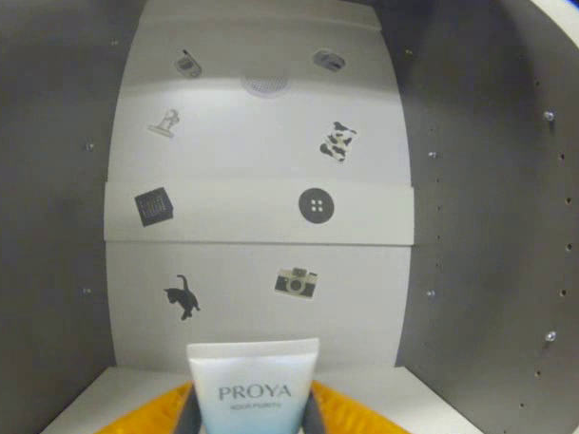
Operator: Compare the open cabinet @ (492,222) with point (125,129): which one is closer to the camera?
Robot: open cabinet @ (492,222)
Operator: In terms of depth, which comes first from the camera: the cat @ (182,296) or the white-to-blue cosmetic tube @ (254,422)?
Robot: white-to-blue cosmetic tube
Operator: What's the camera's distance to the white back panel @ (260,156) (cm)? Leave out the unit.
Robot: 33.6
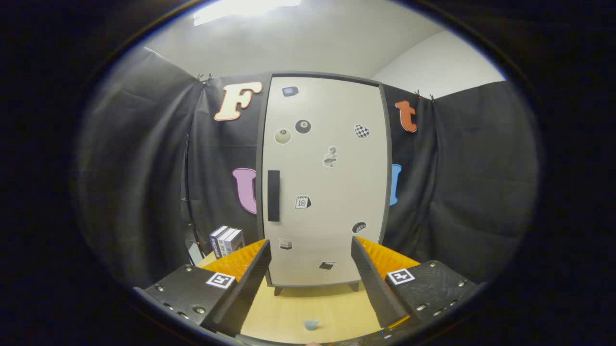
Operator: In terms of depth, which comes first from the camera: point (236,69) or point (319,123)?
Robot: point (319,123)
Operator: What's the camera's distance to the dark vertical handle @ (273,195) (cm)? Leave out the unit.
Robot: 37.3
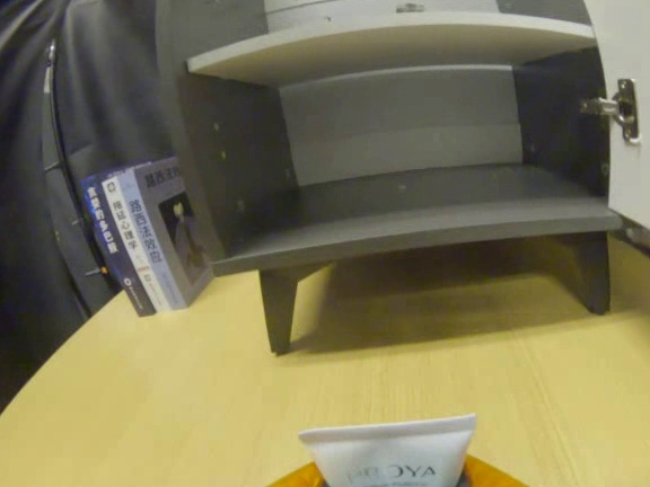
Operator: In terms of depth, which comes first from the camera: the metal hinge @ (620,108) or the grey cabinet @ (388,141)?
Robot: metal hinge
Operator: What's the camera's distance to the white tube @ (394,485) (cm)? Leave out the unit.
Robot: 9.6
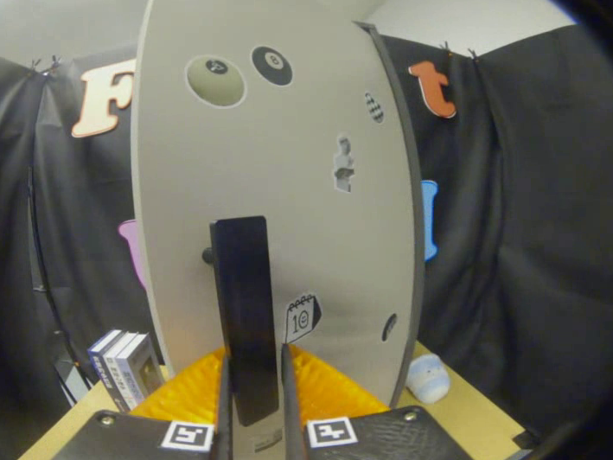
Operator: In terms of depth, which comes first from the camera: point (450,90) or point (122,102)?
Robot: point (122,102)
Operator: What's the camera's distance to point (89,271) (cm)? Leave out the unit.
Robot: 68.2
